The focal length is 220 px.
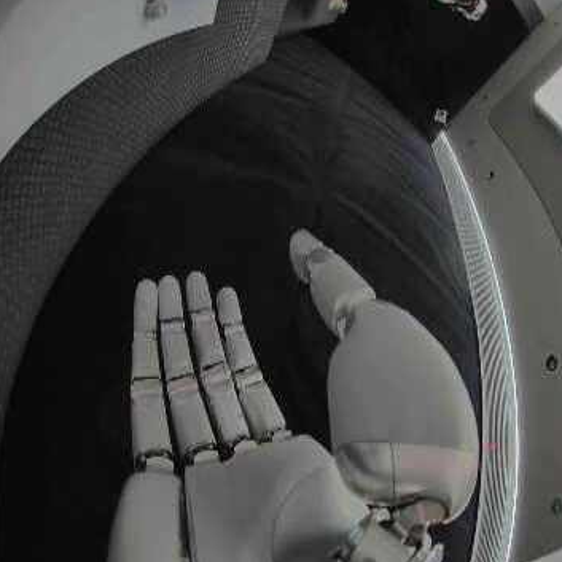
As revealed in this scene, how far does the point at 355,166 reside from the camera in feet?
3.47

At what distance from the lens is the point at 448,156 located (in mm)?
2024

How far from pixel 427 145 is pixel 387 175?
6.162ft

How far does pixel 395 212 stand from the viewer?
1063 millimetres

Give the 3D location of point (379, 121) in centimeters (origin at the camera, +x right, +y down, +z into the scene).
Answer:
(84.0, -115.2, 159.5)

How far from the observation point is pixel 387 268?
0.84 m

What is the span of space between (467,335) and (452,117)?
8.435 feet

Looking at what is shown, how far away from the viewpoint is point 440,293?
3.230ft

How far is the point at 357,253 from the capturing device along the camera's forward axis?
0.79 metres

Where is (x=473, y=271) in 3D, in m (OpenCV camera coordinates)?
(1.566, -0.116, 1.316)

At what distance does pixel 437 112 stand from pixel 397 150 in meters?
1.58

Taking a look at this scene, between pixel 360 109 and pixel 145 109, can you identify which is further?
pixel 360 109

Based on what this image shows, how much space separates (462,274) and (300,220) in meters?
1.42

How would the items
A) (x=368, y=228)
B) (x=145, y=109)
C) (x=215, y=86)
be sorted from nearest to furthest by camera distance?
(x=145, y=109), (x=215, y=86), (x=368, y=228)

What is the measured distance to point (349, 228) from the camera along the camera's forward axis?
830 mm

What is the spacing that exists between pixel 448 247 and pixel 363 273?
1080mm

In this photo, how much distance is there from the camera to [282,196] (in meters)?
0.70

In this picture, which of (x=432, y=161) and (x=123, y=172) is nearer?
(x=123, y=172)

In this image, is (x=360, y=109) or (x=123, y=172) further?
(x=360, y=109)

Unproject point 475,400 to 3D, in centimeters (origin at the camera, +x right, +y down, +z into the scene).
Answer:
(108.2, 49.9, 79.8)

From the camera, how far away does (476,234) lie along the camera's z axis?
1.39m

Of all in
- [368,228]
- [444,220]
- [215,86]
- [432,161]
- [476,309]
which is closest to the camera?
[215,86]

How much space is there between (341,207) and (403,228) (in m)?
0.45
